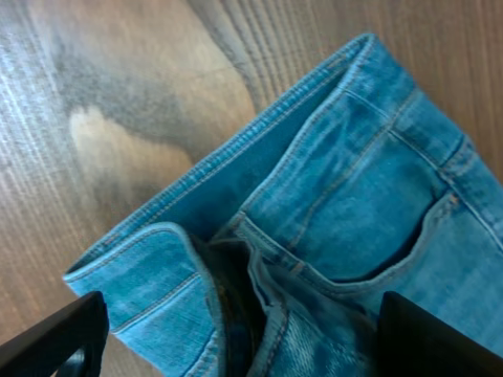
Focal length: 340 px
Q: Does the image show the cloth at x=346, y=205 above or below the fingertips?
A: above
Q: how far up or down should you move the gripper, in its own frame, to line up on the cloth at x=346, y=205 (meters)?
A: down 0.022 m
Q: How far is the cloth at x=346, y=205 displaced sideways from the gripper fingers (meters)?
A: right 0.058 m
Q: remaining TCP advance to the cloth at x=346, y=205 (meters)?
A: 0.100 m
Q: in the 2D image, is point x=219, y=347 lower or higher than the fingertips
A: lower
